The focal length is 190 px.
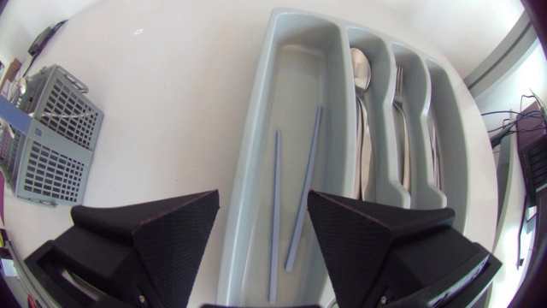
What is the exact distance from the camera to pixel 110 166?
0.187 m

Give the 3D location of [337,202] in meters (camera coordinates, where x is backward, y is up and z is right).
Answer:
(-0.078, -0.025, 0.031)

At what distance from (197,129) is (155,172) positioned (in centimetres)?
6.8

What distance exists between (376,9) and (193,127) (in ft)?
1.522

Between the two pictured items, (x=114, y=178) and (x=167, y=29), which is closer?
(x=114, y=178)

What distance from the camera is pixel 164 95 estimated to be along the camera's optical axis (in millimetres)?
221

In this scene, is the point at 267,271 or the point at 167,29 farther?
the point at 167,29

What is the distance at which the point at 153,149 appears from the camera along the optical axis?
197 millimetres

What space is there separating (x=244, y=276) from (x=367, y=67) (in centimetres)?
28.1

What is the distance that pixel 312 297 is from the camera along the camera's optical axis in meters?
0.130

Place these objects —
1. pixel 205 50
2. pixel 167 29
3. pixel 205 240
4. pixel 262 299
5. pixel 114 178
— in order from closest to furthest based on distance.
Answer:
pixel 205 240 < pixel 262 299 < pixel 114 178 < pixel 205 50 < pixel 167 29

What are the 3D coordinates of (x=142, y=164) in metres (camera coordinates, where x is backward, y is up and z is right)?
(-0.190, -0.024, -0.142)

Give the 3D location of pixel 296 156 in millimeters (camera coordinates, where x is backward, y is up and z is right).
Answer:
(-197, -12, 31)

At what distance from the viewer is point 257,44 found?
25.1 centimetres

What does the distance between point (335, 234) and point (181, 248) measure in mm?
67

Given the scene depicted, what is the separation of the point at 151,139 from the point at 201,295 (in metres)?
0.184

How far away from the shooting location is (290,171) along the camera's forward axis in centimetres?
19.2

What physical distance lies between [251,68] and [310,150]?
128mm

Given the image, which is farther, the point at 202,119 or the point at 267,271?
the point at 202,119

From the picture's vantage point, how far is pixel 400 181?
0.188 m

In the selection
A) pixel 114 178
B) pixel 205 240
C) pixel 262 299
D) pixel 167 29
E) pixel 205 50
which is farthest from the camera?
pixel 167 29

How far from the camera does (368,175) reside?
185mm

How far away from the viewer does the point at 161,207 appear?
0.064 meters
